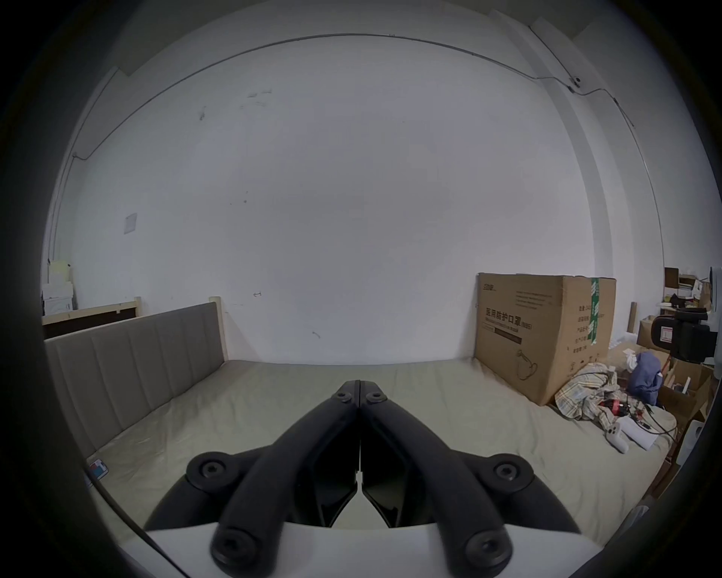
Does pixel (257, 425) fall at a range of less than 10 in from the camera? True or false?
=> false
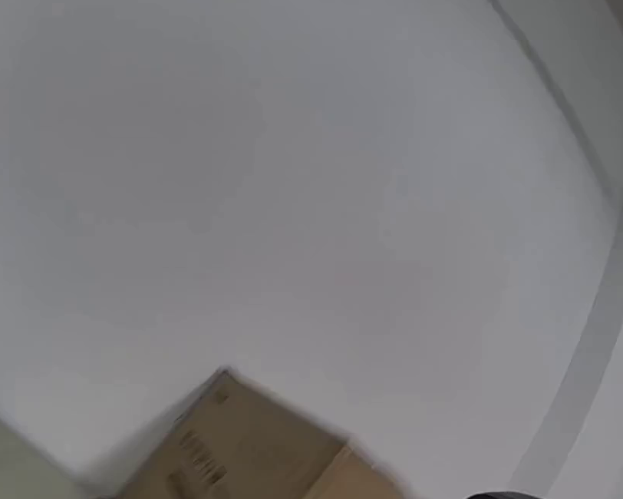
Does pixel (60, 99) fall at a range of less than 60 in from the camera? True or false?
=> true
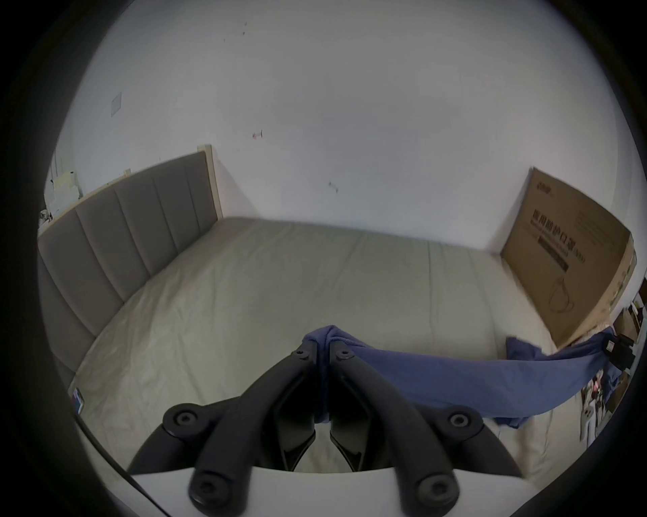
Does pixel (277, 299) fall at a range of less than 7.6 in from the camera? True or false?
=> false
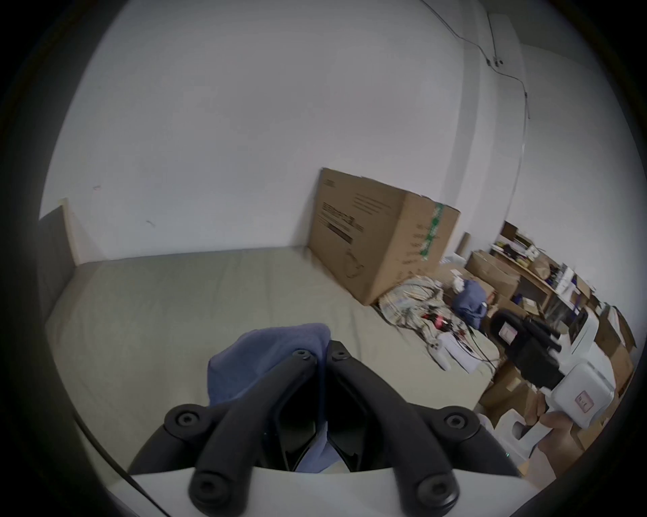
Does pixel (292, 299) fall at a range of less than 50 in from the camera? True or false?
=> true
